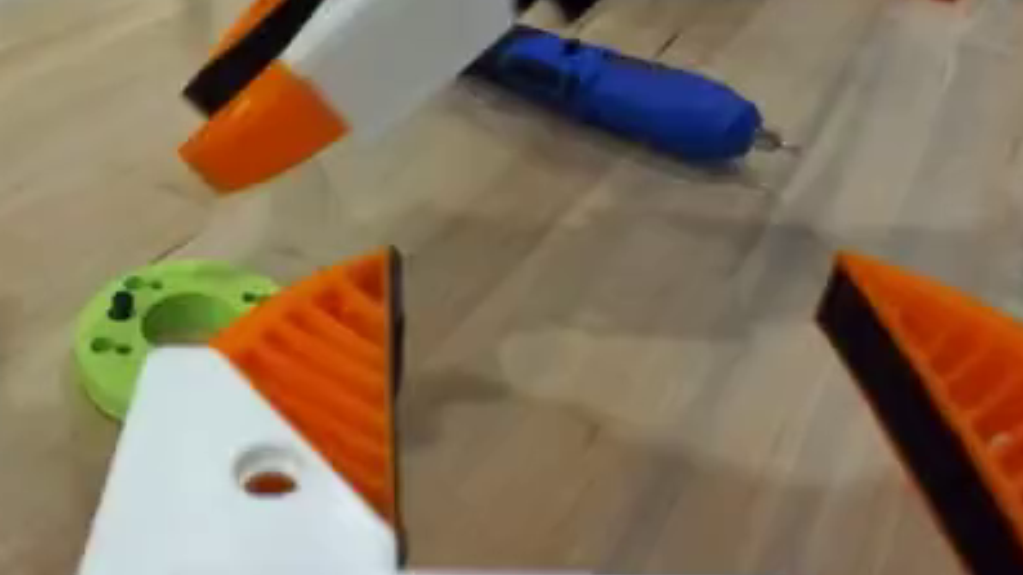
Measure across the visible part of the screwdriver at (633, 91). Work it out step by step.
True size ≈ 4.3 cm
Edges: (618, 133), (644, 63)
Size in the image = √((644 - 618)² + (133 - 63)²) = 75 px
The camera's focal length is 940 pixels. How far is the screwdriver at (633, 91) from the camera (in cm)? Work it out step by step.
Distance = focal length · true size / size in the image = 940 · 4.3 / 75 = 53.9 cm
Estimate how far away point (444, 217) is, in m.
0.49
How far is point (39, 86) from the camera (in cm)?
56.9
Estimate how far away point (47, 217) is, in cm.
46.5
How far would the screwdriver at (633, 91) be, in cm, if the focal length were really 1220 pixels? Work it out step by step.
Distance = focal length · true size / size in the image = 1220 · 4.3 / 75 = 69.9 cm
